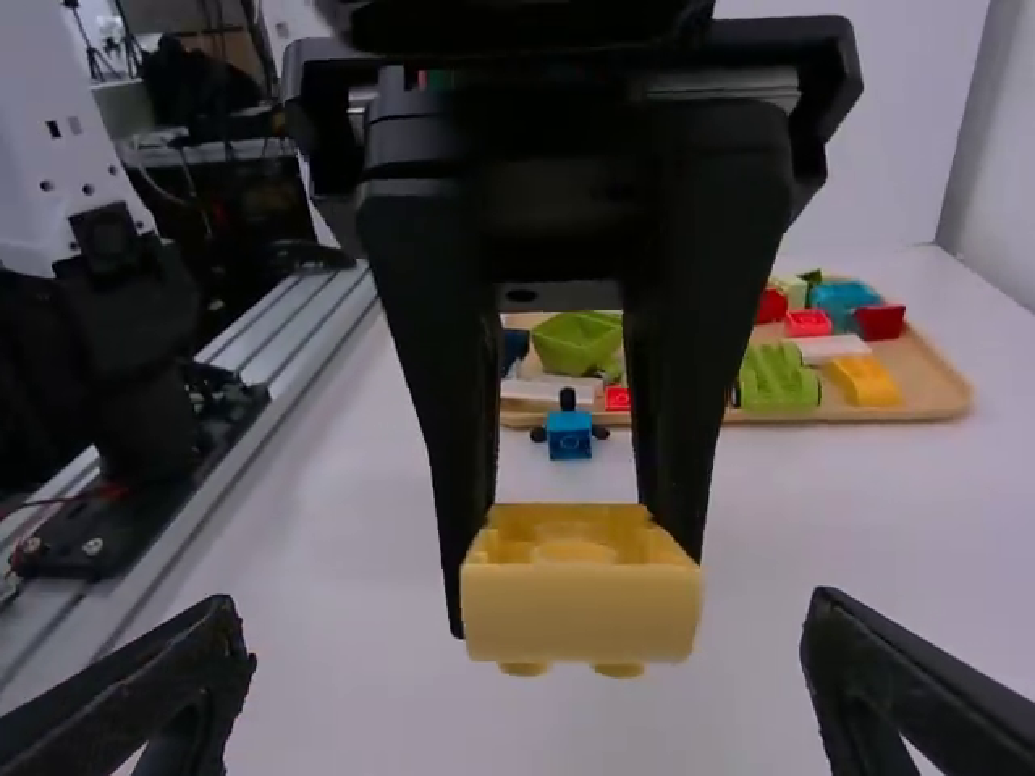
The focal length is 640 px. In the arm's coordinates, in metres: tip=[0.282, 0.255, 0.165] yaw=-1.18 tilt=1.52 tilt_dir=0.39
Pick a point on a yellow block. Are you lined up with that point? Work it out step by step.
Yellow block: pixel (582, 613)
Going straight down, the gripper lands at: (524, 628)
Error right in the image: about 0.009 m
Error up in the image: about -0.007 m, ignoring height (the point only appears above the landing spot because of the viewpoint)
Image right, in the arm's axes = (cos(yaw), sin(yaw)) = (cos(-1.18), sin(-1.18)) = (0.381, -0.925)
Image up, in the arm's axes = (-sin(yaw), cos(yaw)) = (0.925, 0.381)
Move = error right * image right + error up * image up = 0.009 * (0.381, -0.925) + (-0.007) * (0.925, 0.381) = (-0.003, -0.011) m
New position = tip + move = (0.282, 0.255) + (-0.003, -0.011) = (0.279, 0.244) m
Length of the move = sqrt((-0.003)^2 + (-0.011)^2) = 0.011 m
Lined up (within 0.02 m)? 0.011 < 0.02, so yes
